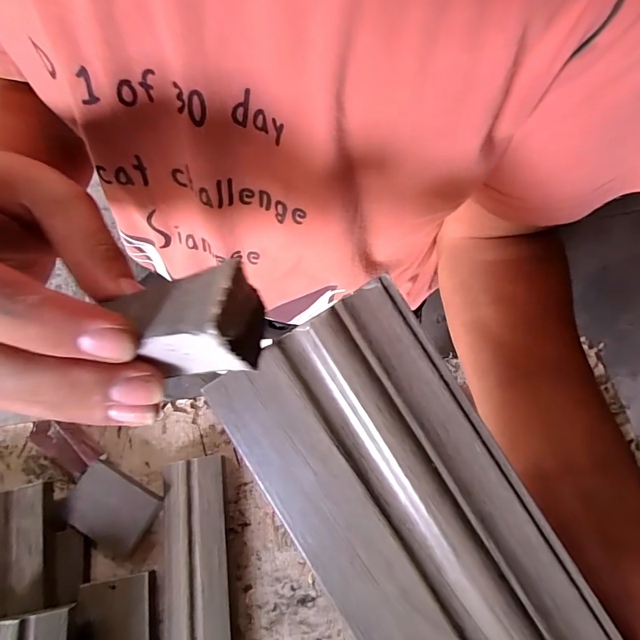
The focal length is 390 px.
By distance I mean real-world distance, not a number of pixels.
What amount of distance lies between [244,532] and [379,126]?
47.5 centimetres

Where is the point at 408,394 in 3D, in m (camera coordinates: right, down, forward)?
(0.029, 0.024, 0.127)

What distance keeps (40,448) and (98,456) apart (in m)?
0.090

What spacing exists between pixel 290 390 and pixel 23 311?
76 mm

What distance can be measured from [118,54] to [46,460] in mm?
535

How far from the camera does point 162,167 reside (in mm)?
220

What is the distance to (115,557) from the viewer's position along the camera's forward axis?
1.531ft

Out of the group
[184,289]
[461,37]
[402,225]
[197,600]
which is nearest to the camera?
[184,289]

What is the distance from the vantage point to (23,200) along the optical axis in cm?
14.5

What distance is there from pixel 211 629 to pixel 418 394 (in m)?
0.450

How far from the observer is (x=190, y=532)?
45.8 cm

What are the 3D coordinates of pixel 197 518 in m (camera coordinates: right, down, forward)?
(-0.145, 0.235, 0.462)

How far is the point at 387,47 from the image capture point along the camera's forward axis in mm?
143

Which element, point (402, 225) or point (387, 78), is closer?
point (387, 78)

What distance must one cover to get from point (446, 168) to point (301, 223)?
0.083 metres

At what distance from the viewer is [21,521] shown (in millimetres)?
444

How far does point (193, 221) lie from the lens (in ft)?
0.835

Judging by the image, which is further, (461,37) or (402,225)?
(402,225)

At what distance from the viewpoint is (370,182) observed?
0.208 m

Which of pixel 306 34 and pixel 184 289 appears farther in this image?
pixel 306 34

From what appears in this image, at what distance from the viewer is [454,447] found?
127 millimetres

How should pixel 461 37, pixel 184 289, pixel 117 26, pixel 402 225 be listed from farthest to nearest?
pixel 402 225 > pixel 117 26 > pixel 461 37 > pixel 184 289

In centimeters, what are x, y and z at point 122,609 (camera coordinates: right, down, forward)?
(-21.7, 32.0, 43.0)
